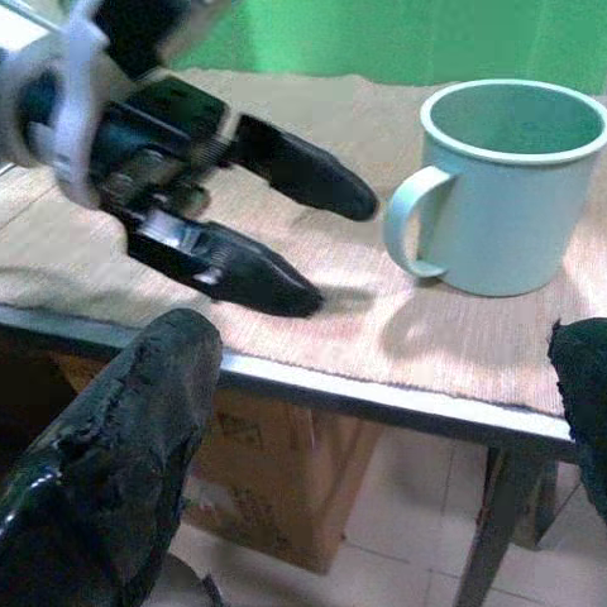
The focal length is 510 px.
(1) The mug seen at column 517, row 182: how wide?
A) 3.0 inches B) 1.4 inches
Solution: A
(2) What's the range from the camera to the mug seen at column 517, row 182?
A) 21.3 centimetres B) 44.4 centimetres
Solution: A
